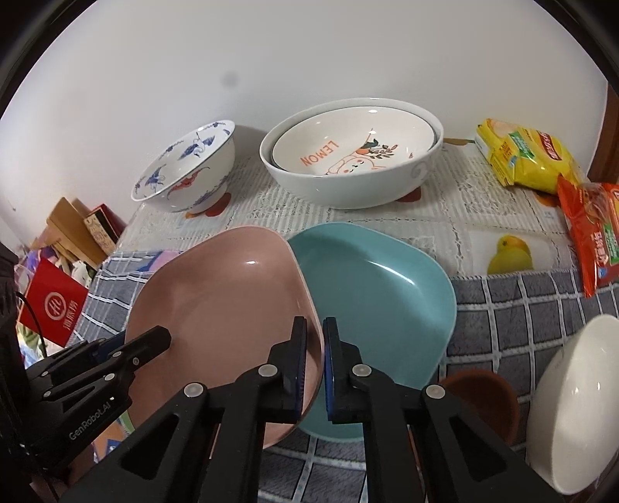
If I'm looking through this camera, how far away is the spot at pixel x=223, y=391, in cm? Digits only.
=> 6.9
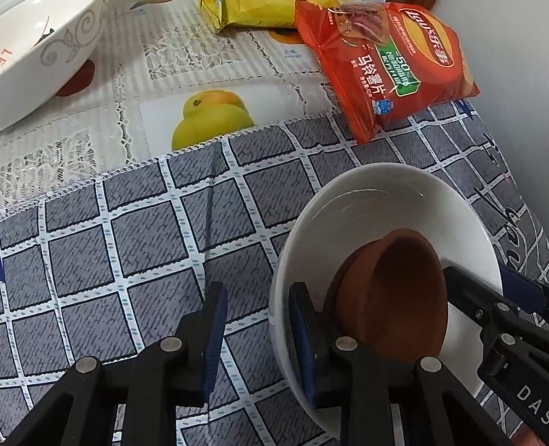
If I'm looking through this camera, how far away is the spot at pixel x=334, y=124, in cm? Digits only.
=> 19.3
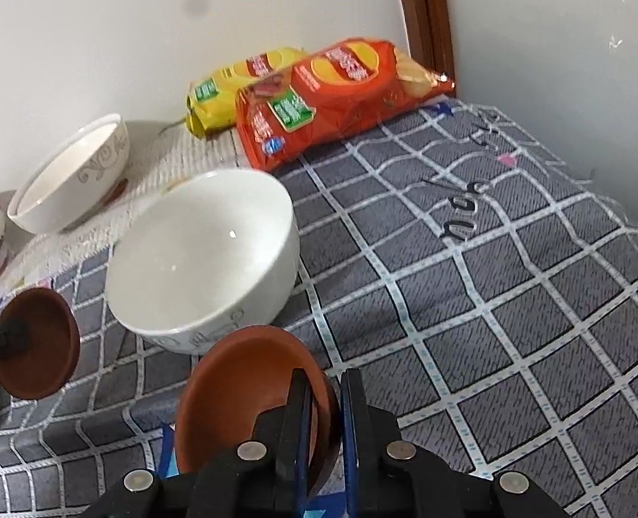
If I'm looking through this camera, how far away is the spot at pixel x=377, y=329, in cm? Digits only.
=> 19.4
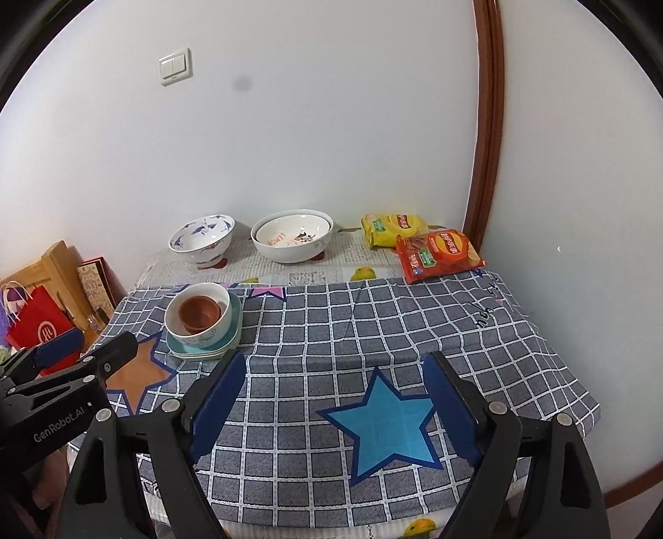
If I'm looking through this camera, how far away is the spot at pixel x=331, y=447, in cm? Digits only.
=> 26.9
